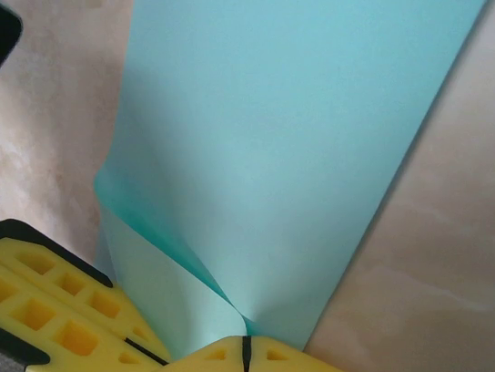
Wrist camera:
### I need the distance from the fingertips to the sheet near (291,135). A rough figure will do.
0.06 m.

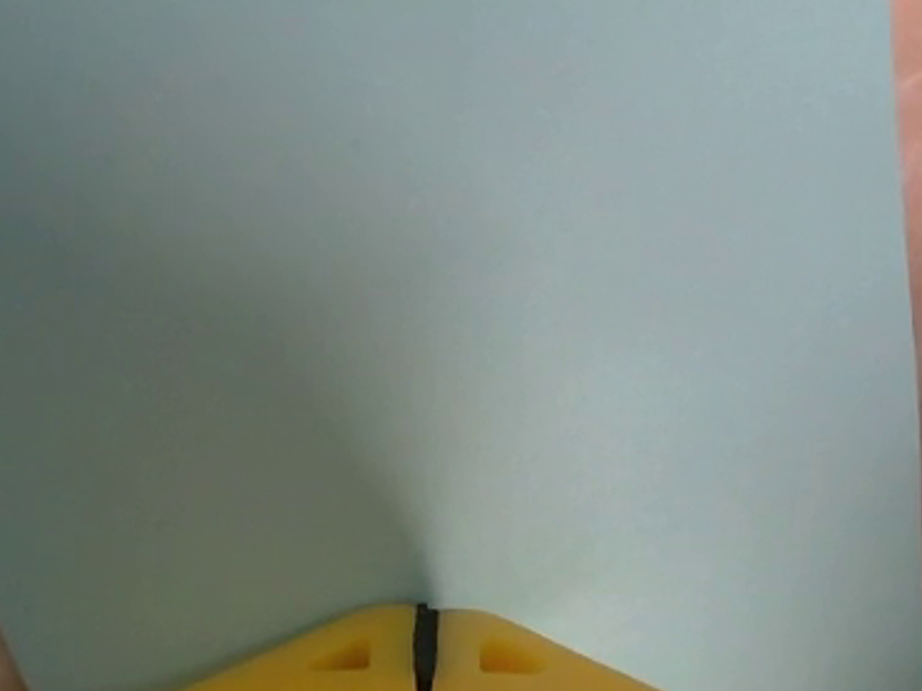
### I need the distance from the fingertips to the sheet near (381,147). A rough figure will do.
0.05 m.

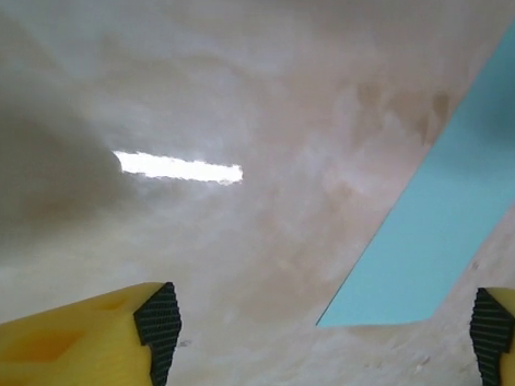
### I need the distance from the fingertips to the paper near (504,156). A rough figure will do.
0.14 m.

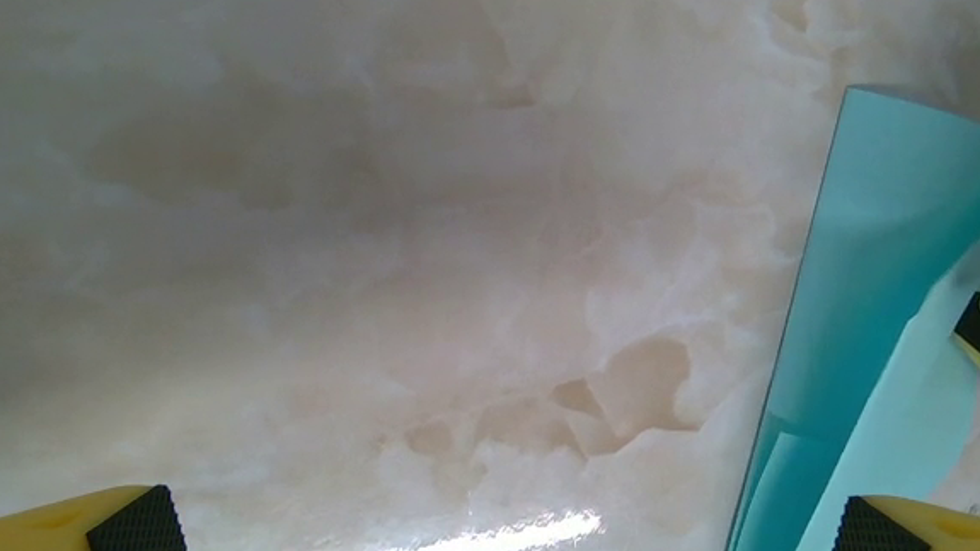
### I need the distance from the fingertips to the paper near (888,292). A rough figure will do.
0.16 m.

